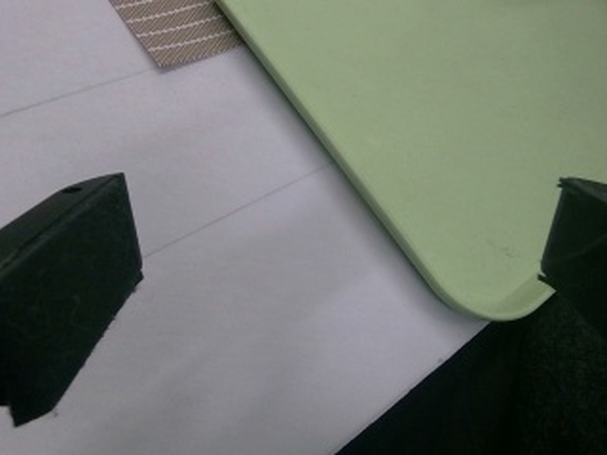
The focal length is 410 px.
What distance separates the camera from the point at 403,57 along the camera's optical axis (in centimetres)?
24.6

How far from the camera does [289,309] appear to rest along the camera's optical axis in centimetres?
17.1

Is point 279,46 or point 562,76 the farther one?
point 562,76

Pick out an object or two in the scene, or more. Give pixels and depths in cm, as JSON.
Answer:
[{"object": "green tray", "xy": [497, 133], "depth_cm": 23.5}]

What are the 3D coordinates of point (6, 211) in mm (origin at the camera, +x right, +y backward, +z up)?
(-119, -165, 6)

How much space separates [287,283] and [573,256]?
0.12m

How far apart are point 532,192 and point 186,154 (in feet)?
0.60

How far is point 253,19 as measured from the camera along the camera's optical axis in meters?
0.23

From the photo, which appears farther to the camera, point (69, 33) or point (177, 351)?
point (69, 33)

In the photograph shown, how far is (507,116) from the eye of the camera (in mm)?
242

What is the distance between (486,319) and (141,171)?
0.17 m

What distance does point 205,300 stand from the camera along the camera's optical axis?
0.17 metres

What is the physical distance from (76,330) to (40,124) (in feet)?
0.51

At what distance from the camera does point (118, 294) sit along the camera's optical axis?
0.08 meters

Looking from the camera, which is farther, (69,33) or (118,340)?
(69,33)

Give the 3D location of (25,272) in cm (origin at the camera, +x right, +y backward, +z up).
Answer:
(-3.9, -5.9, -0.6)

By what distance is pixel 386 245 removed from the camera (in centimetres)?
19.4

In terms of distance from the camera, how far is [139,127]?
19.5 cm
